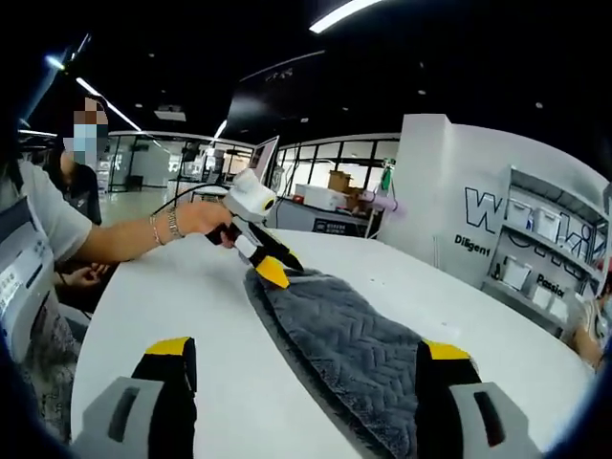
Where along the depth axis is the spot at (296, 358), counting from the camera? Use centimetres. Depth: 21.3 cm.
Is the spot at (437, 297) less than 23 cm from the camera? no
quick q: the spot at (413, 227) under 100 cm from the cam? no
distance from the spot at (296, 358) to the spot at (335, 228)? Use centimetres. The distance is about 230.9 cm.
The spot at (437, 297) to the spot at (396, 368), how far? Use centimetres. About 42.5 cm, straight-line.
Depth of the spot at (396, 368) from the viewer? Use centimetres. I'd say 17.4 cm.
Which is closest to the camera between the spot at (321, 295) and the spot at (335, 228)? The spot at (321, 295) is in front.
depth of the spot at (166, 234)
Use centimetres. It's 30.1 cm away.
